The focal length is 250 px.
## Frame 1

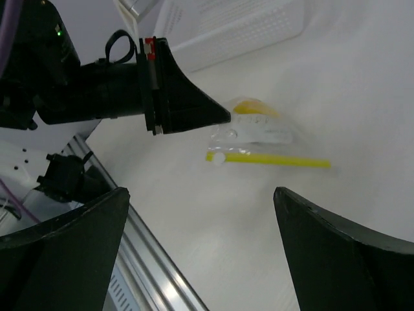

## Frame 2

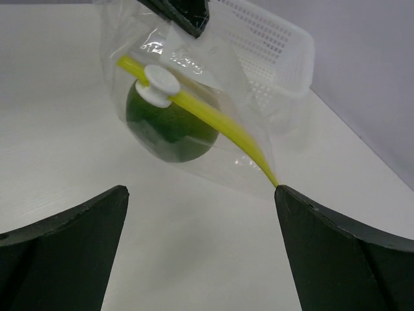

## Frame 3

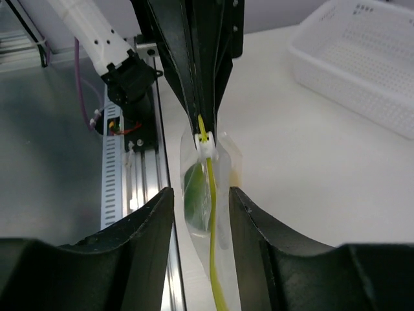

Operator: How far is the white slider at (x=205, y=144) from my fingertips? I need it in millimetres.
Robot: approx. 28 mm
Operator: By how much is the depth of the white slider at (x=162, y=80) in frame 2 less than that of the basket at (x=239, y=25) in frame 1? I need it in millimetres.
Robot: 347 mm
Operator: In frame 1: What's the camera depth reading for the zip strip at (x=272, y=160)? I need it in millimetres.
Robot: approx. 319 mm
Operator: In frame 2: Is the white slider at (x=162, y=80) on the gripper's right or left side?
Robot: left
